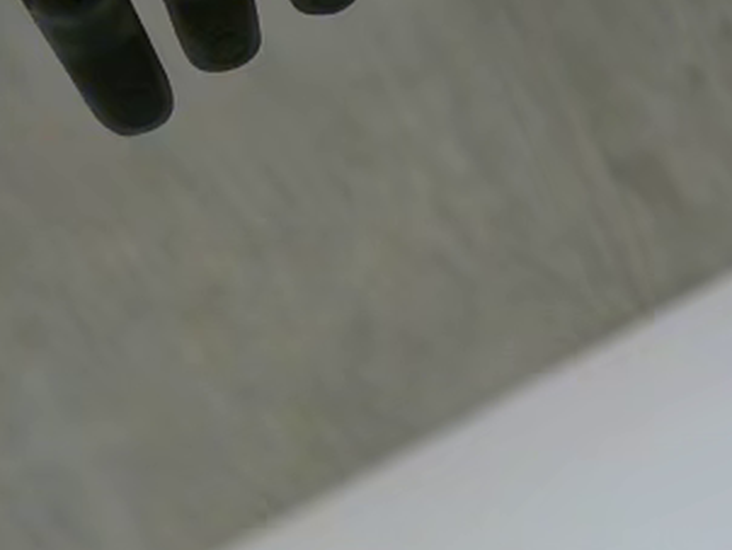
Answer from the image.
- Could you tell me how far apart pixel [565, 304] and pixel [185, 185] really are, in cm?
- 28.4 cm
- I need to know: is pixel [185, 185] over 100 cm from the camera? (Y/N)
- N
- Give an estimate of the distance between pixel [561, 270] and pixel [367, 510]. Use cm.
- 22.6 cm
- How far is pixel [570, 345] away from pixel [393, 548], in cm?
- 22.4 cm
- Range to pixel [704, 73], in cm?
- 68.7 cm
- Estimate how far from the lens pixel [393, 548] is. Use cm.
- 57.7 cm
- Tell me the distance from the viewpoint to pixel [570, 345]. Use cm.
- 71.1 cm
